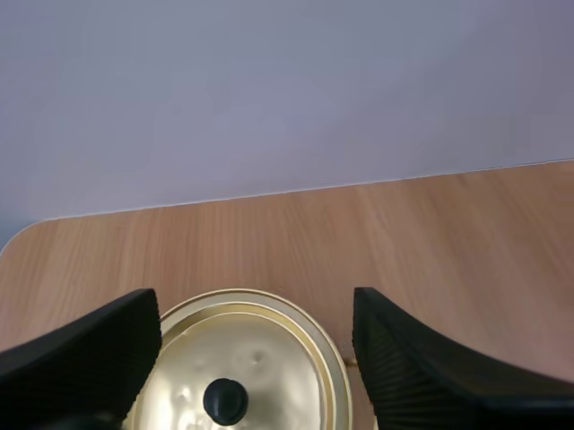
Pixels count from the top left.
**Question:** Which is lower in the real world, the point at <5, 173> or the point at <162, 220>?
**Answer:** It's the point at <162, 220>.

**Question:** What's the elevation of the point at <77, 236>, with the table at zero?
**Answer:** Its height is 0 millimeters.

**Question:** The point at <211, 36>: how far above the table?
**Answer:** It's 205 millimeters up.

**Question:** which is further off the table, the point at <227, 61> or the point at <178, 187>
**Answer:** The point at <227, 61> is higher.

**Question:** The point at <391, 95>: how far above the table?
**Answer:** It's 132 millimeters up.

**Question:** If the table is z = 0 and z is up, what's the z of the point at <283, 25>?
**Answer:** Its height is 208 millimeters.

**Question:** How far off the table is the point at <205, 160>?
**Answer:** It's 73 millimeters up.

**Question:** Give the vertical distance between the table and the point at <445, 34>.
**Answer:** Its height is 188 millimeters.

